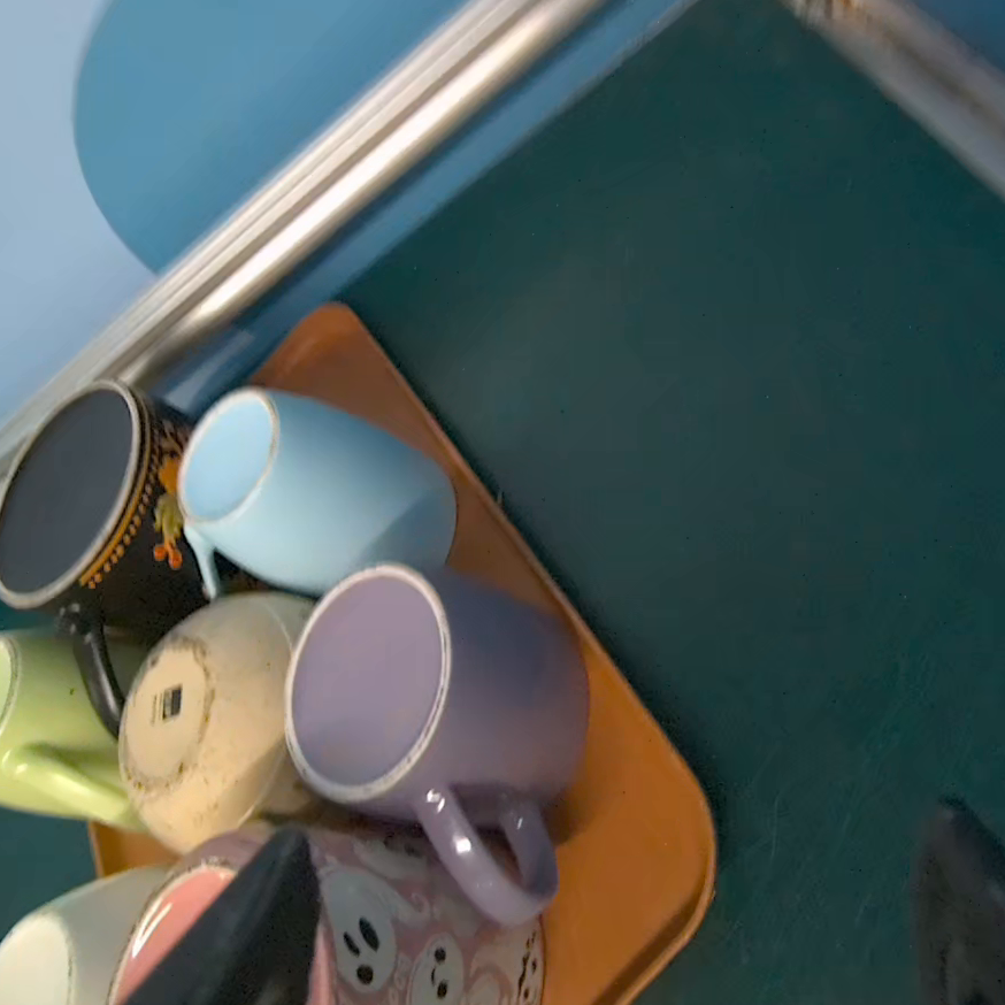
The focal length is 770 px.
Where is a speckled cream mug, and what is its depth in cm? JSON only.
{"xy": [205, 721], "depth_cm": 28.9}
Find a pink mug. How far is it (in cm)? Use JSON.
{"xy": [432, 994], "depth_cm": 23.2}
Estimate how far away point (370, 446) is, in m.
0.343
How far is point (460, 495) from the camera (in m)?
0.387
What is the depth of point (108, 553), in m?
0.328
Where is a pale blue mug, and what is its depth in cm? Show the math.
Position in the image: (325, 493)
Edge pixels: (188, 442), (445, 561)
Size in pixels = √((445 - 188)² + (561 - 442)²) = 283 px
Real size ≈ 12.2 cm
Depth = focal length · real size / size in pixels = 770 · 12.2 / 283 = 33.2 cm
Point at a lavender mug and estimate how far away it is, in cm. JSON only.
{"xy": [458, 683], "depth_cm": 25.1}
